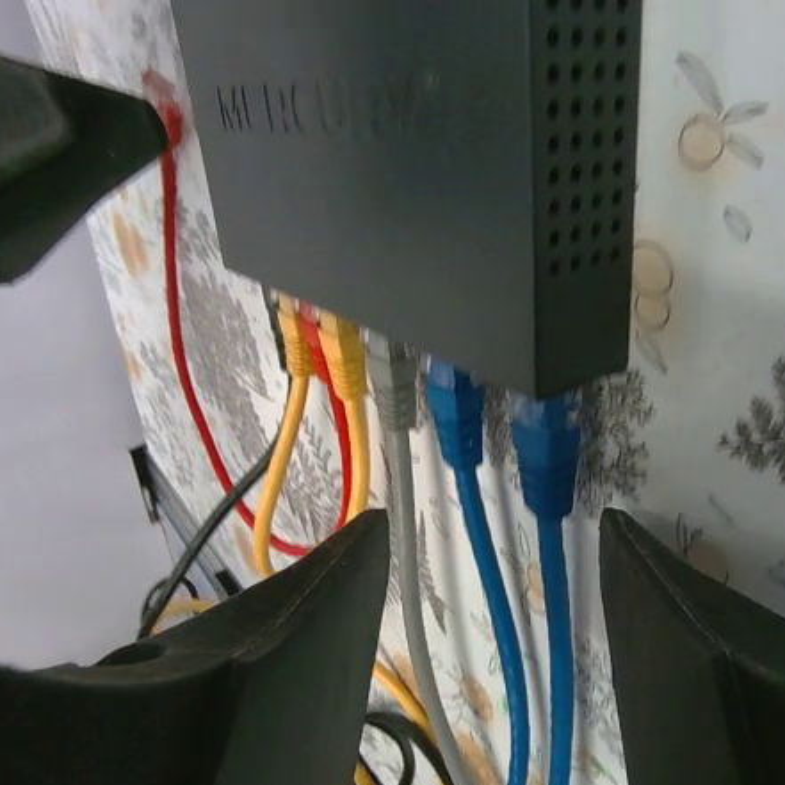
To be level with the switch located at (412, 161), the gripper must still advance 2 inches.
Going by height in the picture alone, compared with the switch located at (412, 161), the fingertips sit lower.
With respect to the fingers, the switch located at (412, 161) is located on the left.
